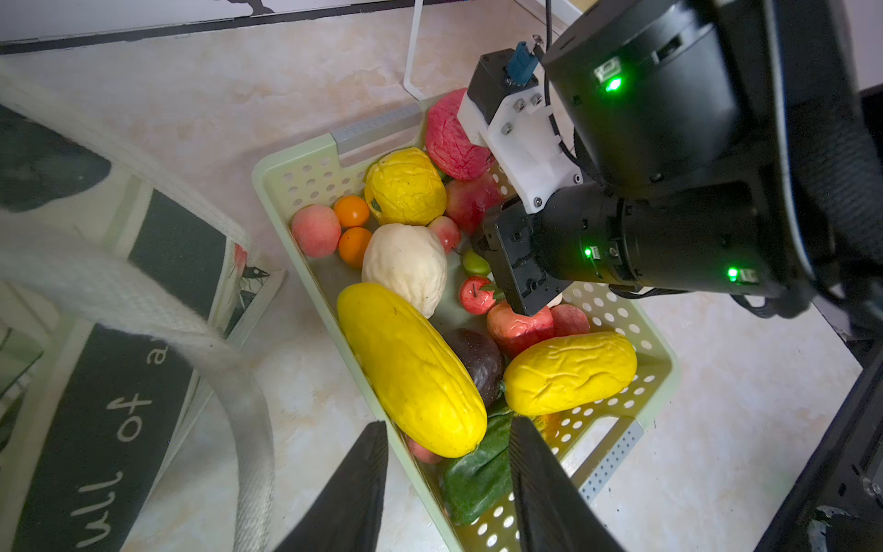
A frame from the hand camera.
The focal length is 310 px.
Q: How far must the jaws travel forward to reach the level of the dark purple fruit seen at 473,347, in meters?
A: 0.116 m.
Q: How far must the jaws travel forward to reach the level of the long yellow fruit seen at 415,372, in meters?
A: 0.071 m.
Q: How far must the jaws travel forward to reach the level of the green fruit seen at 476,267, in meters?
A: 0.193 m.
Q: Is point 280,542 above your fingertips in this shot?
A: No.
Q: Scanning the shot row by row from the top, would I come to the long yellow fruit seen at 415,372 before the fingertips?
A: Yes.
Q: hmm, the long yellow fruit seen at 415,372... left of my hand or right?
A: Left.
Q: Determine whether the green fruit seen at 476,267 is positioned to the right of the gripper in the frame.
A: Yes.
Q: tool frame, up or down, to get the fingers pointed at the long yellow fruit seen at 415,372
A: Down.
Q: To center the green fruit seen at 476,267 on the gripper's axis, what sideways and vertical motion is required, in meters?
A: Right 0.031 m / down 0.044 m.
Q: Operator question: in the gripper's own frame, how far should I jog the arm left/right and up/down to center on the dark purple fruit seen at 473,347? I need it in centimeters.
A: Right 2.3 cm / down 6.7 cm.
